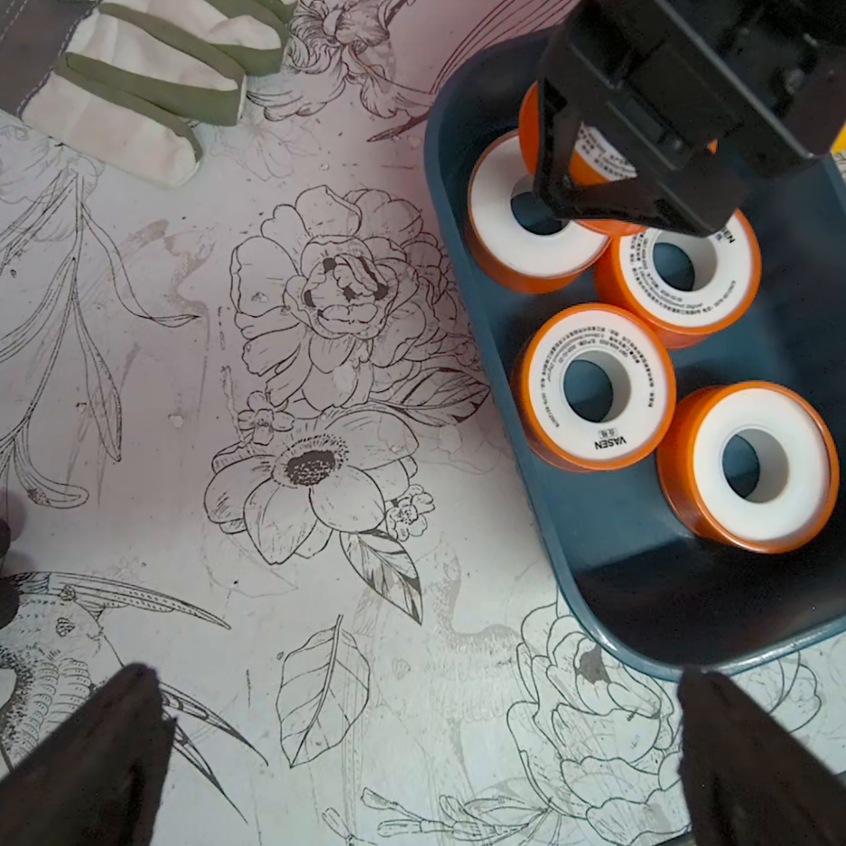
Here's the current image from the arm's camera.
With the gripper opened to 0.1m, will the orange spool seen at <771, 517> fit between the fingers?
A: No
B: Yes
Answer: B
